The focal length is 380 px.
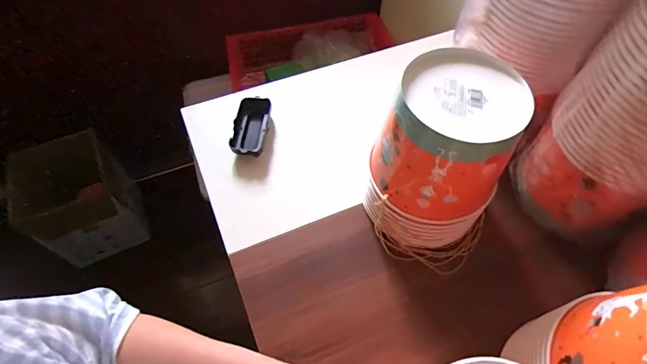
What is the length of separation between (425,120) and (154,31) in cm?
94.2

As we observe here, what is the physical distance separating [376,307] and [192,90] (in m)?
0.969

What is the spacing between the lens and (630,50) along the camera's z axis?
344mm

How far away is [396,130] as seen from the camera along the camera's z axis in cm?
39.8

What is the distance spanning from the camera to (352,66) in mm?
726

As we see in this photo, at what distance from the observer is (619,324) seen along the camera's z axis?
11.39 inches

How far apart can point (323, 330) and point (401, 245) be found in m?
0.154

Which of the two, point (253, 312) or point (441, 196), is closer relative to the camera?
point (441, 196)

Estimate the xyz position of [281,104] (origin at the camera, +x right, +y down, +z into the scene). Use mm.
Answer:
(-80, -149, 726)

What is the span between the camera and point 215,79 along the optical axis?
3.930ft

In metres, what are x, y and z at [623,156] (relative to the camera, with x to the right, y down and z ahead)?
(0.312, -0.027, 0.394)

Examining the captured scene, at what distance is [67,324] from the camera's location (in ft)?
1.092

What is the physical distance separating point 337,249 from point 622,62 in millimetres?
371

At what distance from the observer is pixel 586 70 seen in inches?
16.27

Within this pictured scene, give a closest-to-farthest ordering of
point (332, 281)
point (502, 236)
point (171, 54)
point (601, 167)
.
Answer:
1. point (601, 167)
2. point (332, 281)
3. point (502, 236)
4. point (171, 54)

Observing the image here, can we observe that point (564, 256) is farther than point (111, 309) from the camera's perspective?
Yes

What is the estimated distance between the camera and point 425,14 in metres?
1.547

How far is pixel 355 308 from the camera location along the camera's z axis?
483 mm

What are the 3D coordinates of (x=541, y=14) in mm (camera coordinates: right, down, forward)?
(239, -184, 417)

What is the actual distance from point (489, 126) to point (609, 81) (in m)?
0.126

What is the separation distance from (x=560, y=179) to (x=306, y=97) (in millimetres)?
451

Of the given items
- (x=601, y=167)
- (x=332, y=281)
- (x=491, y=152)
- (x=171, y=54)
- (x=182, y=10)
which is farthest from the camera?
(x=171, y=54)

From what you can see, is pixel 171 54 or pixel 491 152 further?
pixel 171 54
